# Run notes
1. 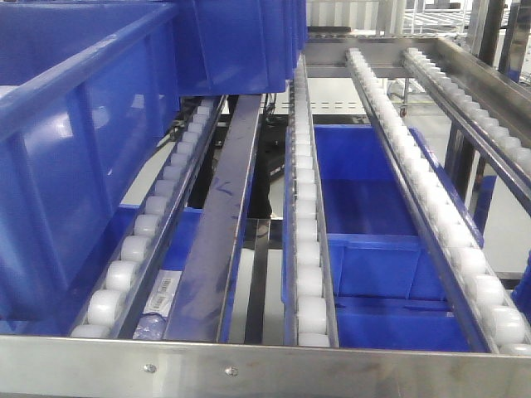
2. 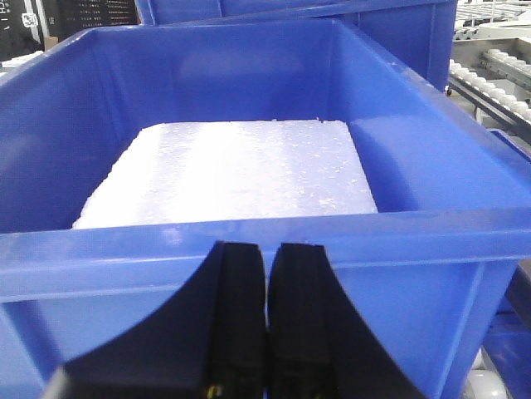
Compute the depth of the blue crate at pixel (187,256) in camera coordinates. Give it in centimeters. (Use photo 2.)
15.3
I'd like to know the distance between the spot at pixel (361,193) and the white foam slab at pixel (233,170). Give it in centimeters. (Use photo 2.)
12.2
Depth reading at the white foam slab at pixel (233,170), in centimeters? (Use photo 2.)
39.7
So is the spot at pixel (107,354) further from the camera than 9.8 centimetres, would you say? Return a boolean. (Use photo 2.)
False
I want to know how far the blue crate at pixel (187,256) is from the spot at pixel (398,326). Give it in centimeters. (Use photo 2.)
12.2
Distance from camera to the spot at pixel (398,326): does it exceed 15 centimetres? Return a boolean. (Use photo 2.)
True
